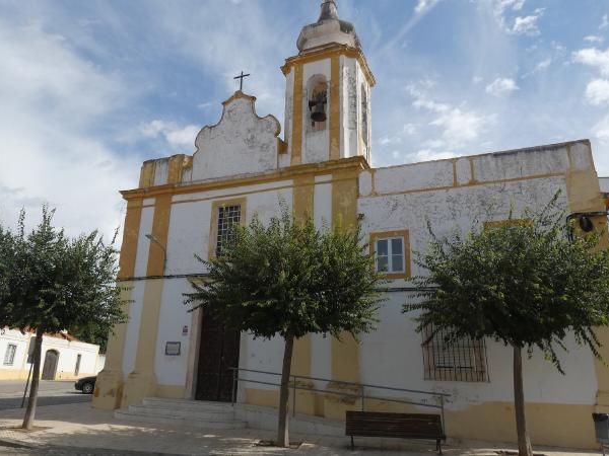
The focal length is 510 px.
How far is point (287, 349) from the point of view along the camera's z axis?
10303 mm

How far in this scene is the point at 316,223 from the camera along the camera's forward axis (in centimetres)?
1383

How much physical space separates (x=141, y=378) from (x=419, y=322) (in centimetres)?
768

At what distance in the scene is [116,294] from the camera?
37.9 feet

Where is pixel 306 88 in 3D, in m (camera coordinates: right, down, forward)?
(0.03, -4.31, 15.73)

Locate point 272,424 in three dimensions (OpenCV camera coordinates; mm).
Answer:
(-757, 4593, 11875)

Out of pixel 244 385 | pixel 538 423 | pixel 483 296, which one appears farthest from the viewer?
pixel 244 385

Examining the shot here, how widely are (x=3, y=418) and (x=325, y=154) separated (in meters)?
10.7

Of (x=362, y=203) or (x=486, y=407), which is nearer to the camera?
(x=486, y=407)

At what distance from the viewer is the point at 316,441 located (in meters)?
10.6

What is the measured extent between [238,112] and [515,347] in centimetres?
1054

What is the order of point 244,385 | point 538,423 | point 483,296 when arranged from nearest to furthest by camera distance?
point 483,296 → point 538,423 → point 244,385

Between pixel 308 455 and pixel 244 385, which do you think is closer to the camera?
pixel 308 455

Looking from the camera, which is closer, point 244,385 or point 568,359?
point 568,359

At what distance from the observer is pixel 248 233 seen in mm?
10759

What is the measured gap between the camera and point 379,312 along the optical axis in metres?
12.4

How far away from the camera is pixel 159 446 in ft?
30.8

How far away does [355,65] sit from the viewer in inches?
619

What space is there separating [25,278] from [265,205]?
6.58m

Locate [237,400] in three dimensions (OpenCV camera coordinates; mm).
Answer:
(-1759, 4486, 13105)

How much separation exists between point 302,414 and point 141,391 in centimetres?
471

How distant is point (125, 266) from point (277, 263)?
7404 mm

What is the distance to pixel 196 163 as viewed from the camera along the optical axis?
52.4ft
